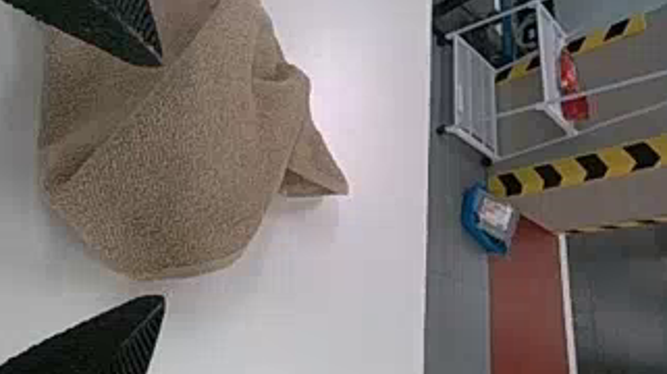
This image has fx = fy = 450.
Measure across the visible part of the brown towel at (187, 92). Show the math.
True span: about 18.0 cm
Opposite edges: (42, 181), (275, 40)
Span in the image = sqrt((275 - 42)^2 + (181 - 40)^2) = 272 px
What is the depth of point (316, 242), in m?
0.385
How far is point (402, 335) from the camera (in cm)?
43.0
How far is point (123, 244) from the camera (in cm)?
25.1
